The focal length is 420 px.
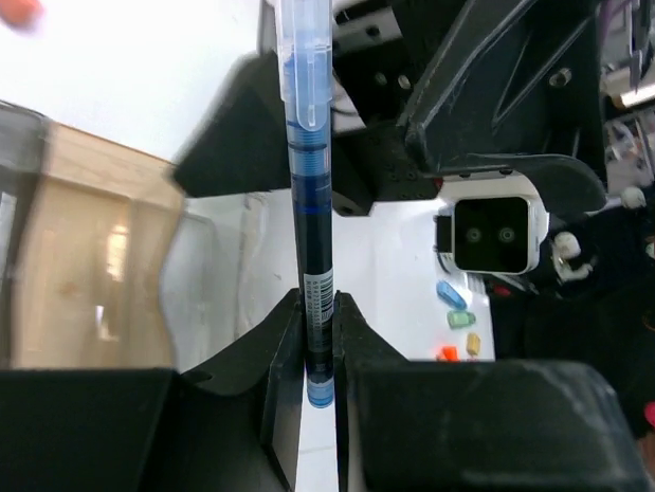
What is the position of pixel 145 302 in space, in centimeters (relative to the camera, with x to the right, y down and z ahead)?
(-13.6, 4.2, 31.1)

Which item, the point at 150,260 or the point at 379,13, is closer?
the point at 379,13

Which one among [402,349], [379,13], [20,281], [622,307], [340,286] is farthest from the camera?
[622,307]

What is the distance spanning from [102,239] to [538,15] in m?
0.291

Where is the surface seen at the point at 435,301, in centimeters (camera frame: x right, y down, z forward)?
(17.4, 8.9, 66.4)

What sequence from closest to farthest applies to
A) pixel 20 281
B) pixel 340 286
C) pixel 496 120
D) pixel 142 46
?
pixel 496 120
pixel 20 281
pixel 142 46
pixel 340 286

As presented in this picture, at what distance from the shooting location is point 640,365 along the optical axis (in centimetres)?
76.6

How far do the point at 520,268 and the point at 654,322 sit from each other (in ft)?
2.635

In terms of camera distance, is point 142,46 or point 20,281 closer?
point 20,281

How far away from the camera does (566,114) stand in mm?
142

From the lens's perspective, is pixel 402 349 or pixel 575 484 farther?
pixel 402 349

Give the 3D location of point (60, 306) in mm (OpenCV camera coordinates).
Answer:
(-172, 39, 269)

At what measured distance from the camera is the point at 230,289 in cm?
37.3

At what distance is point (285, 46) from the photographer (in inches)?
3.05

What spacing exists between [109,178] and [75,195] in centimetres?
2.5

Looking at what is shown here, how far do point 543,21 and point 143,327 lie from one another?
0.982 ft

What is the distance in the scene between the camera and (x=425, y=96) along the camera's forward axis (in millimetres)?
89

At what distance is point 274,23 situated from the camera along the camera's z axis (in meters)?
0.498

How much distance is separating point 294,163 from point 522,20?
8.1 cm

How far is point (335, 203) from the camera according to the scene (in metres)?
0.228

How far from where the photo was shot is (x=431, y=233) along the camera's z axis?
2.304 ft

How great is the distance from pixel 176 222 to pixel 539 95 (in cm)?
28.9

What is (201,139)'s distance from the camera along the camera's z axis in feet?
0.491
